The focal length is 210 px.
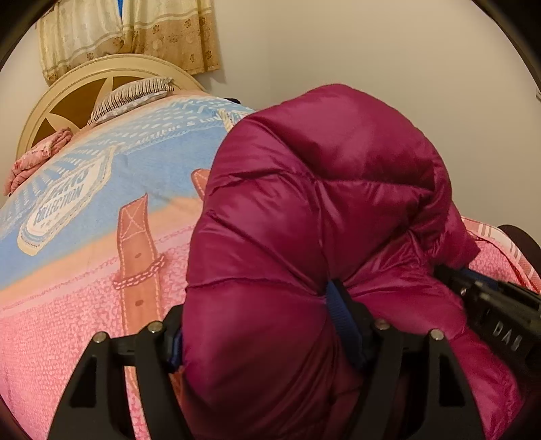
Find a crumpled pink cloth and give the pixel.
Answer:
(37, 158)

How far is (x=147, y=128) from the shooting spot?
19.04 inches

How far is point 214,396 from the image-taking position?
0.06m

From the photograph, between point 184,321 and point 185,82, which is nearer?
point 184,321

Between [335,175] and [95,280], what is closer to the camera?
[335,175]

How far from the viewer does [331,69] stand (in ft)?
3.01

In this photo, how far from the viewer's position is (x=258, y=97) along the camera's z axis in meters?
1.59

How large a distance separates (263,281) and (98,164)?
50.5cm

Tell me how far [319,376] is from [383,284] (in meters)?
0.07

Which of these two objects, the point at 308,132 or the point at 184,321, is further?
the point at 308,132

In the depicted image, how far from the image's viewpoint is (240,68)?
1.34 meters

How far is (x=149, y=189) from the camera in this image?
244 mm

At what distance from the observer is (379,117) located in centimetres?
10.0

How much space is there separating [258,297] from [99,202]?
0.30m

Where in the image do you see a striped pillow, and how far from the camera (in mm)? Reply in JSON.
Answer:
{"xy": [132, 96], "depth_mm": 882}

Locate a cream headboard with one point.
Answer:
(101, 74)

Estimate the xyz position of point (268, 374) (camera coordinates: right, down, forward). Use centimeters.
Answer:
(0.2, 5.8, 6.9)

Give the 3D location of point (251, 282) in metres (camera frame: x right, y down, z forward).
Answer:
(-0.006, 0.023, 0.090)

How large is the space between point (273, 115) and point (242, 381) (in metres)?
0.14

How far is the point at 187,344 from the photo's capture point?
0.237ft
